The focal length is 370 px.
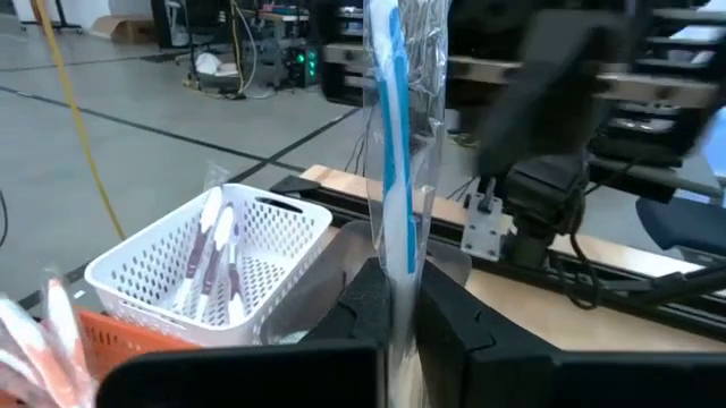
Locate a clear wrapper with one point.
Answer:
(390, 135)

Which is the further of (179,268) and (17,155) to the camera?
(17,155)

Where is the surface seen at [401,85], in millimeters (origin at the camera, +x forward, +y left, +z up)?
(83, -8, 28)

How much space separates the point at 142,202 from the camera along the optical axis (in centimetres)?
202.2

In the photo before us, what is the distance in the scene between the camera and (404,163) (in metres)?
0.086

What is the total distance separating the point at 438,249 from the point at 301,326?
0.517 feet

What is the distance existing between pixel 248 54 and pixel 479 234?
4.303 metres

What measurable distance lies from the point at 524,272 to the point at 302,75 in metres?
4.447

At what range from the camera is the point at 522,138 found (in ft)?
0.433

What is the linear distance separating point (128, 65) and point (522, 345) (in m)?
5.761

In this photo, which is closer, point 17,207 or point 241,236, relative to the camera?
point 241,236

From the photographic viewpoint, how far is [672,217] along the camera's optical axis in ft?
5.363

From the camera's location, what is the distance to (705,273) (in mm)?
405

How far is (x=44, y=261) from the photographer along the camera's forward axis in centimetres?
153.9

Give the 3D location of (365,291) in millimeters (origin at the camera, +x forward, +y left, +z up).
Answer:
(82, 0, -19)

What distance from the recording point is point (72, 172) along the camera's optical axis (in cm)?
219.2

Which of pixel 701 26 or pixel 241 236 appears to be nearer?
pixel 701 26

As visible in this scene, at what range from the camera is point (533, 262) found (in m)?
0.467
